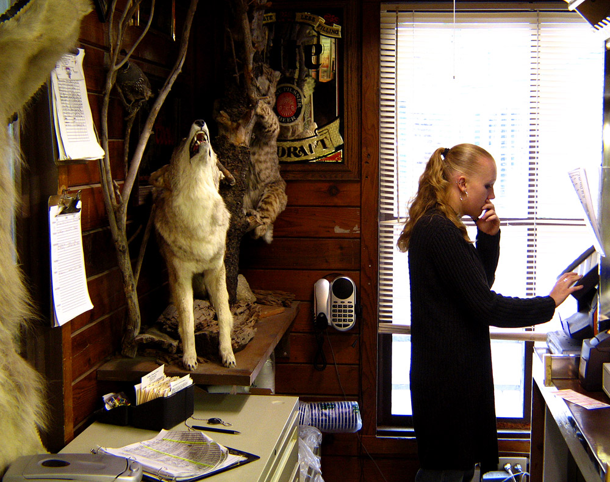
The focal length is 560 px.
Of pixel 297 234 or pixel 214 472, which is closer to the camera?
pixel 214 472

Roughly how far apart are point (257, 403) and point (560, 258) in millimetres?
1696

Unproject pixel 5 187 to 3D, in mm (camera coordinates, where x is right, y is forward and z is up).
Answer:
(-541, 1009, 97)

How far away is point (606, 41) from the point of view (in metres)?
1.96

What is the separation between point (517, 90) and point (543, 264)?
0.84m

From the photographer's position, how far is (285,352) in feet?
9.16

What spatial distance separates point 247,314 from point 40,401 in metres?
1.06

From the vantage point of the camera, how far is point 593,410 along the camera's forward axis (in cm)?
161

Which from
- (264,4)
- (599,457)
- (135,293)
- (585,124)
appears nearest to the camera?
(599,457)

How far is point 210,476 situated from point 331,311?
140 cm

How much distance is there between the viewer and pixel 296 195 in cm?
275

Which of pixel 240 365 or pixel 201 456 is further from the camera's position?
pixel 240 365

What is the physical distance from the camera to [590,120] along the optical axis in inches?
104

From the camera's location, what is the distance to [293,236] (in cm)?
278

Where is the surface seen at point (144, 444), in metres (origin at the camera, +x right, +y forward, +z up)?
(-0.42, 1.47, -0.53)

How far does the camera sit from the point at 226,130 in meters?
2.17

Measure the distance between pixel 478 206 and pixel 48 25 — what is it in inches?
57.5

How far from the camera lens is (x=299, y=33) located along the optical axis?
8.71 feet

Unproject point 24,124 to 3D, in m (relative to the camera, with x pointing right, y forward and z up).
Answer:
(-0.70, 1.39, 0.29)

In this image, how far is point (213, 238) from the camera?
1.78 metres

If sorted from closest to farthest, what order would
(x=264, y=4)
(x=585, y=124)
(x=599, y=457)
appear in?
(x=599, y=457)
(x=264, y=4)
(x=585, y=124)

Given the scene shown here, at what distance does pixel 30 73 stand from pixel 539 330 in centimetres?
242
